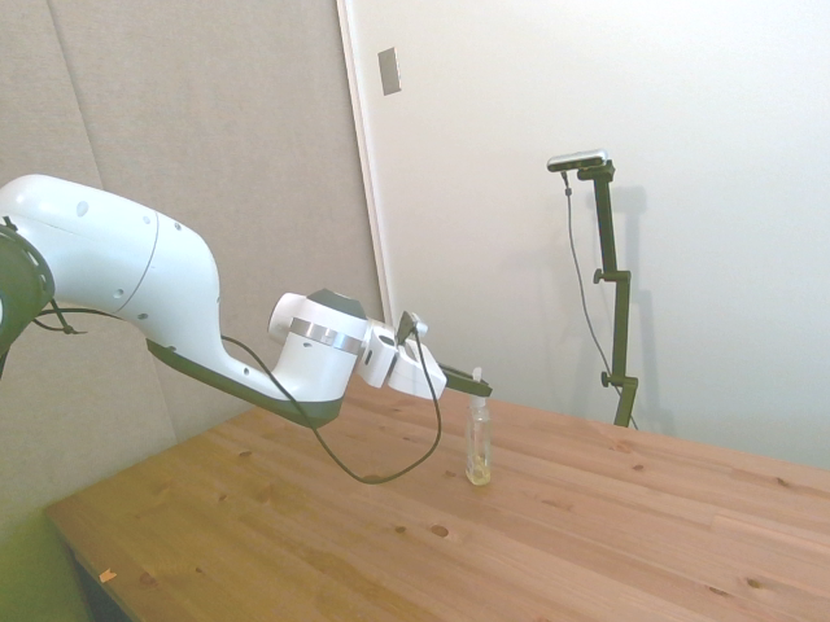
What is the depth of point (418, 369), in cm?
70.3
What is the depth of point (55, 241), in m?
0.425
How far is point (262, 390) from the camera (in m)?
0.602
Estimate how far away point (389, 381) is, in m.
0.714
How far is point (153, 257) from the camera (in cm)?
47.5
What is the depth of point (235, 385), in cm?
57.8
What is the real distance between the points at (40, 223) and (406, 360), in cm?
43.2
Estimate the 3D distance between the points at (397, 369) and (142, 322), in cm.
32.5
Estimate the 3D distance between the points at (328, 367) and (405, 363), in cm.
11.2
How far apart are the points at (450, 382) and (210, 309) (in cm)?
38.8
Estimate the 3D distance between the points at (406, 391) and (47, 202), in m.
0.452
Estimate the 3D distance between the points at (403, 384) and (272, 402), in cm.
17.9
